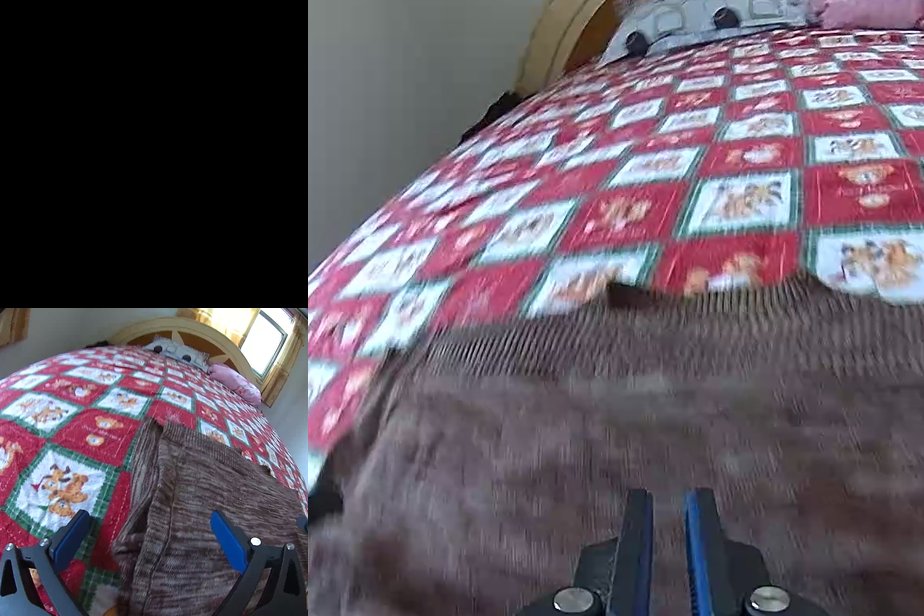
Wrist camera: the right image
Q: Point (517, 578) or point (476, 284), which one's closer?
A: point (517, 578)
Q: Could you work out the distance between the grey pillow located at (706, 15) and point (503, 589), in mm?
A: 1413
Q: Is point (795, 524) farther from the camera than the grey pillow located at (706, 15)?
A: no
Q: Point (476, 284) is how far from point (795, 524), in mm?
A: 324
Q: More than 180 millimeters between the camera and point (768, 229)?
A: yes
